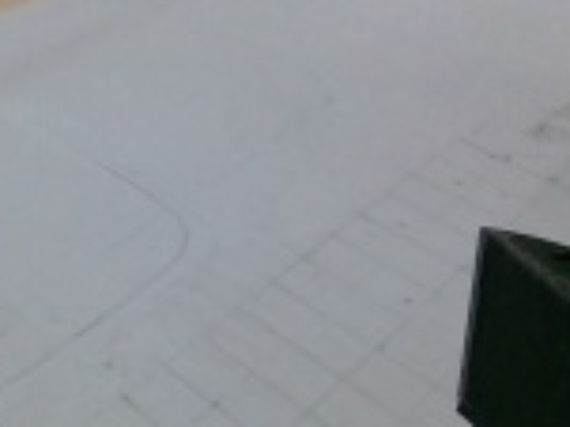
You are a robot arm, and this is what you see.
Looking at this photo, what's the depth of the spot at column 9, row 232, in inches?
12.7in

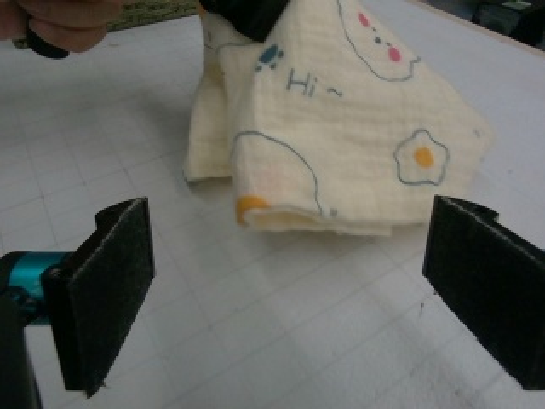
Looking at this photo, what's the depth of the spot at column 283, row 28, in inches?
6.5in

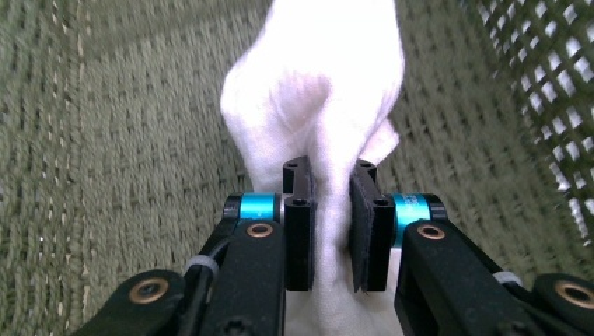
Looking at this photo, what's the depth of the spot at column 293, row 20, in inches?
4.6in

